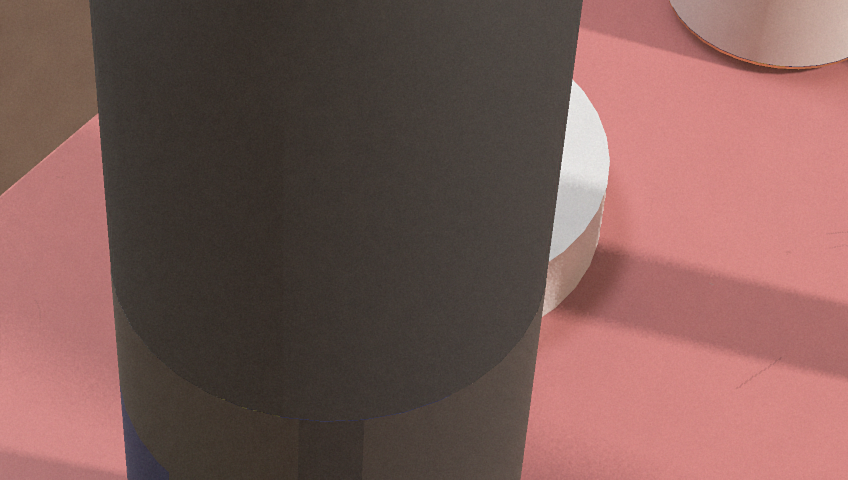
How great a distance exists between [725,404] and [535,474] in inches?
2.35

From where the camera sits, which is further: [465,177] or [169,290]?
[169,290]

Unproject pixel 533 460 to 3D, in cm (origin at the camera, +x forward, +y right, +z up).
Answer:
(62.4, 3.0, -6.0)

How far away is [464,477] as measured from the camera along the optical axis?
1.525ft

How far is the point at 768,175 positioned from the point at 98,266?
204 mm

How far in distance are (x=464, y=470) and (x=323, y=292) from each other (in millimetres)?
72

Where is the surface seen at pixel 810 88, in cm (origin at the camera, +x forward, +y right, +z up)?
(72.8, 12.2, 4.8)

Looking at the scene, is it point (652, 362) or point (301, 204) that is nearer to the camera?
point (301, 204)

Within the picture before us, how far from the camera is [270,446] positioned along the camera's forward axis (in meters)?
0.44

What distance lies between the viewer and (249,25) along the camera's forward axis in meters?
0.37

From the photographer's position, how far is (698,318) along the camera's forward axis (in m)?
0.66

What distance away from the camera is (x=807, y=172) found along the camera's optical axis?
2.305 ft

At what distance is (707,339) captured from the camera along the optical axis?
0.66 metres

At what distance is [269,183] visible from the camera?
1.273 feet

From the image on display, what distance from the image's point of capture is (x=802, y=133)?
2.342 feet

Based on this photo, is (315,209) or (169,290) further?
(169,290)

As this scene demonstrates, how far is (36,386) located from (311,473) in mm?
205

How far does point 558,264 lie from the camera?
646 millimetres

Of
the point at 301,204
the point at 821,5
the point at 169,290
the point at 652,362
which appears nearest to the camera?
the point at 301,204

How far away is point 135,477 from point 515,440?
0.08 meters

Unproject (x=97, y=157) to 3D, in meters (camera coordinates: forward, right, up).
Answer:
(0.693, -0.098, 0.025)

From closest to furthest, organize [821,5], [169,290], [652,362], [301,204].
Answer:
[301,204] < [169,290] < [652,362] < [821,5]

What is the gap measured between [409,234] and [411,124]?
0.03 metres
